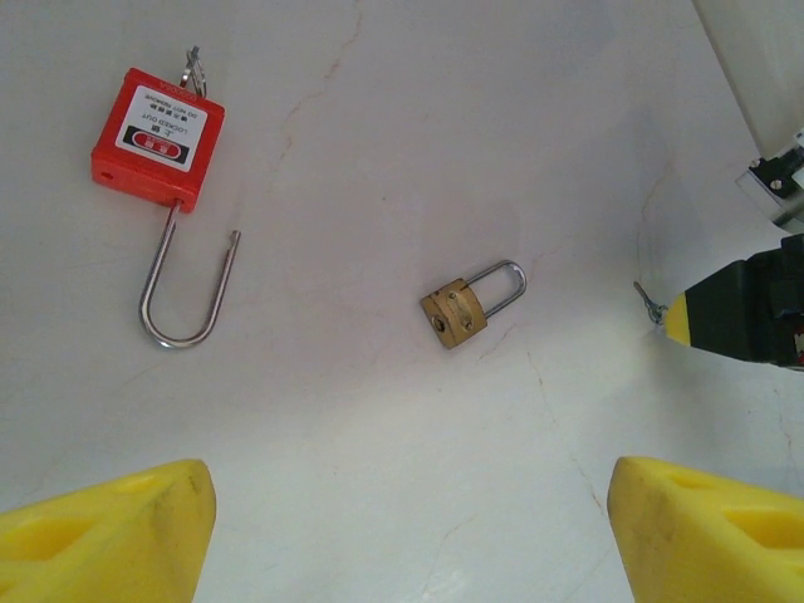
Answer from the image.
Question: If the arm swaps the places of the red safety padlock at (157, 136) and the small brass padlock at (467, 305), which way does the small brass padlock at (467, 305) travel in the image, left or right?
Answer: left

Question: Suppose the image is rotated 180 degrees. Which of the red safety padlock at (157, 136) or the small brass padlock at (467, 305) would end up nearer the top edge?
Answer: the small brass padlock

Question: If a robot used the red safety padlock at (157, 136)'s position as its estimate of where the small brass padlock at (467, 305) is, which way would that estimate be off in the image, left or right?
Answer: left

